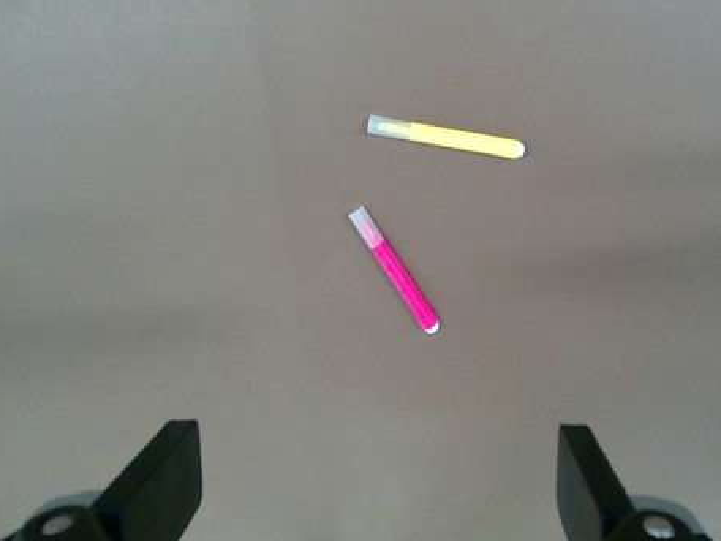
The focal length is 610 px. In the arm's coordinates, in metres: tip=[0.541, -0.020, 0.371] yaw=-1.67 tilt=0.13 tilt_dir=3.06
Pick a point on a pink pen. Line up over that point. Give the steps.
Pink pen: pixel (361, 219)
Spot straight below the gripper: (407, 182)
Gap right in the picture ≈ -0.041 m
Gap up in the picture ≈ -0.032 m
Picture right, in the arm's axes = (cos(yaw), sin(yaw)) = (cos(-1.67), sin(-1.67)) = (-0.099, -0.995)
Picture up, in the arm's axes = (-sin(yaw), cos(yaw)) = (0.995, -0.099)
Move = gap right × picture right + gap up × picture up = -0.041 × (-0.099, -0.995) + (-0.032) × (0.995, -0.099) = (-0.028, 0.044) m
Target = tip + move = (0.541, -0.020) + (-0.028, 0.044) = (0.513, 0.024) m
Length of the move = √((-0.028)² + 0.044²) = 0.052 m
Lined up to begin with (within 0.02 m)? 0.052 ≥ 0.02, so no
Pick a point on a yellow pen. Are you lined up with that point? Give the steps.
Yellow pen: pixel (381, 127)
Spot straight below the gripper: (407, 182)
Gap right in the picture ≈ -0.020 m
Gap up in the picture ≈ 0.048 m
Picture right, in the arm's axes = (cos(yaw), sin(yaw)) = (cos(-1.67), sin(-1.67)) = (-0.099, -0.995)
Picture up, in the arm's axes = (-sin(yaw), cos(yaw)) = (0.995, -0.099)
Move = gap right × picture right + gap up × picture up = -0.020 × (-0.099, -0.995) + 0.048 × (0.995, -0.099) = (0.050, 0.015) m
Target = tip + move = (0.541, -0.020) + (0.050, 0.015) = (0.591, -0.005) m
Length of the move = √(0.050² + 0.015²) = 0.052 m
Lined up (within 0.02 m)? 0.052 ≥ 0.02, so no
